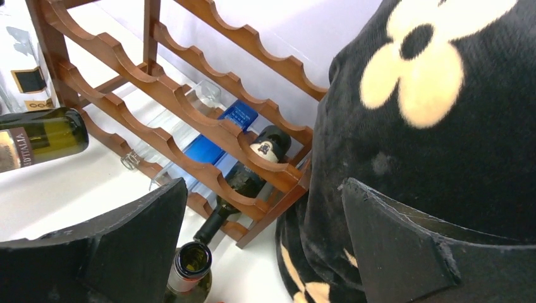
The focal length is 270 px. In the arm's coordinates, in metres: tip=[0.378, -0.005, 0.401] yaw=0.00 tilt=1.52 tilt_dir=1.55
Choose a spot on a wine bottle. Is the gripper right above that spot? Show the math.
Wine bottle: pixel (190, 274)
Where the gripper would land: (173, 294)
Gap right in the picture ≈ -0.016 m (measured in the arm's xy plane; from this camera angle, the point appears right of the landing spot)
Gap up in the picture ≈ -0.027 m (measured in the arm's xy plane; from this camera angle, the point appears above the landing spot)
Picture right, in the arm's axes = (cos(yaw), sin(yaw)) = (cos(0.00), sin(0.00)) = (1.000, 0.000)
Picture up, in the arm's axes = (-sin(yaw), cos(yaw)) = (0.000, 1.000)
Move = gap right × picture right + gap up × picture up = -0.016 × (1.000, 0.000) + (-0.027) × (0.000, 1.000) = (-0.016, -0.027) m
Goal = tip + move = (0.378, -0.005) + (-0.016, -0.027) = (0.362, -0.032) m
Distance to move = √((-0.016)² + (-0.027)²) = 0.031 m
Lined up (within 0.02 m)? 0.031 ≥ 0.02, so no
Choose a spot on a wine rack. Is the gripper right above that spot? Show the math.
Wine rack: pixel (56, 26)
Where the gripper would land: (173, 294)
Gap right in the picture ≈ -0.232 m
Gap up in the picture ≈ 0.272 m
Picture right, in the arm's axes = (cos(yaw), sin(yaw)) = (cos(0.00), sin(0.00)) = (1.000, 0.000)
Picture up, in the arm's axes = (-sin(yaw), cos(yaw)) = (0.000, 1.000)
Move = gap right × picture right + gap up × picture up = -0.232 × (1.000, 0.000) + 0.272 × (0.000, 1.000) = (-0.232, 0.272) m
Goal = tip + move = (0.378, -0.005) + (-0.232, 0.272) = (0.146, 0.267) m
Distance to move = √((-0.232)² + 0.272²) = 0.358 m
Lined up (within 0.02 m)? 0.358 ≥ 0.02, so no
